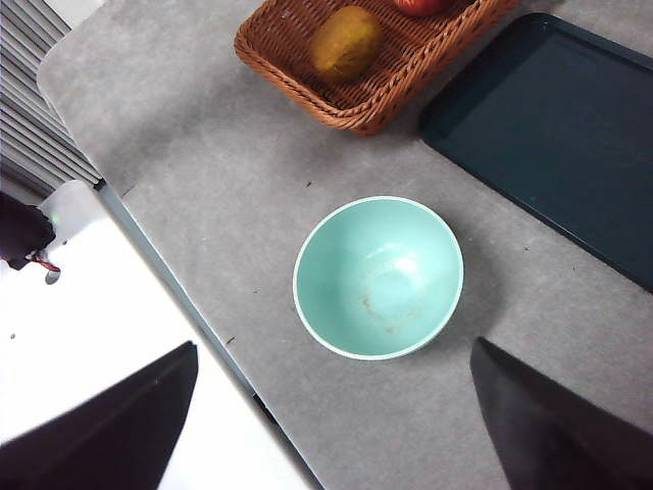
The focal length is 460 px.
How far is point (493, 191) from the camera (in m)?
0.38
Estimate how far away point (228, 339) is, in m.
0.39
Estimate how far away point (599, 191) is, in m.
0.34
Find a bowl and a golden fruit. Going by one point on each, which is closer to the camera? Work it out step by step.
Bowl: at (378, 278), depth ≈ 37.0 cm
Golden fruit: at (347, 43), depth ≈ 41.3 cm
Comparison: 37.0 < 41.3
Answer: bowl
